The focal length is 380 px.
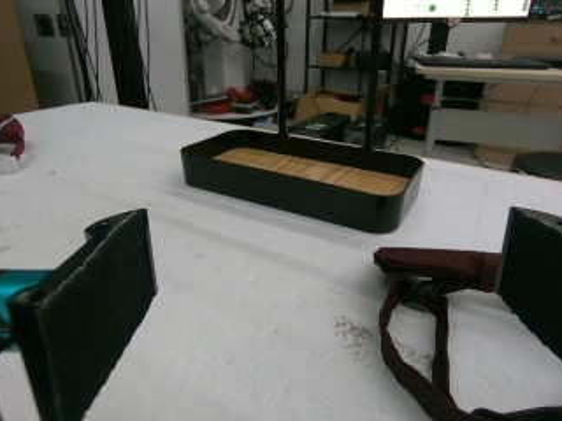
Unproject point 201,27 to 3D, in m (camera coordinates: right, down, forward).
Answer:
(-0.570, -1.310, 2.714)

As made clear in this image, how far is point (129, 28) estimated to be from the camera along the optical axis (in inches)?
52.37

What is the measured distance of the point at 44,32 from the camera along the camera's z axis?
6.391 feet

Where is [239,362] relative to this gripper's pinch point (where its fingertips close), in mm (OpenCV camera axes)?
(-28, 60, 55)

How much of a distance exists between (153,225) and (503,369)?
228mm

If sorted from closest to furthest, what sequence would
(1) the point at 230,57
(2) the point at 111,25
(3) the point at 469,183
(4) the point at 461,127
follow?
(3) the point at 469,183, (2) the point at 111,25, (4) the point at 461,127, (1) the point at 230,57

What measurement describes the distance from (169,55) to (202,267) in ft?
8.176

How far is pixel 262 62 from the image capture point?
3.182 m

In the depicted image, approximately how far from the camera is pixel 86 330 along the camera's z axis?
61mm

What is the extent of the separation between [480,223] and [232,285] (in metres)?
0.193

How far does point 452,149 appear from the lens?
99.99 inches

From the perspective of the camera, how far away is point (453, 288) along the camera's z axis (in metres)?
0.195

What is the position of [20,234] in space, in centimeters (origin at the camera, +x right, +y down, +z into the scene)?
(-18.0, 1.6, 26.4)

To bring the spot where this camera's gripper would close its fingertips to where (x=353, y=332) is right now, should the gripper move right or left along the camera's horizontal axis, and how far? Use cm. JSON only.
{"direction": "right", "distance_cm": 2.5}

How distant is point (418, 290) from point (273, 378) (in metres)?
0.089

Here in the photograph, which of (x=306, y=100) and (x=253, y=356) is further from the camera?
(x=306, y=100)

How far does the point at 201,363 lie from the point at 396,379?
0.083m

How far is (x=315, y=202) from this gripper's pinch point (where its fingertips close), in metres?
0.171

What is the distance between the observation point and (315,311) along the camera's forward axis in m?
0.196

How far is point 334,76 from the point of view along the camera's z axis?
10.067 feet

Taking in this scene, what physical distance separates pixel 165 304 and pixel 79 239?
9.9 centimetres

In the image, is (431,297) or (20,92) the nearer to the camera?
(431,297)

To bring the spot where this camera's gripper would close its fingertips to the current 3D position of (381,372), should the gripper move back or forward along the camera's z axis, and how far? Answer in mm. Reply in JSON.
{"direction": "forward", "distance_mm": 50}

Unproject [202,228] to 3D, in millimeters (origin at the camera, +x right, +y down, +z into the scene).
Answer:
(-56, 13, 273)

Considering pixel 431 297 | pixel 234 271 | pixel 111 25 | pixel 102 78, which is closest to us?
pixel 431 297

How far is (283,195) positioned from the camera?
0.294m

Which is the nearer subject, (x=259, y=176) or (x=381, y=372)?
(x=381, y=372)
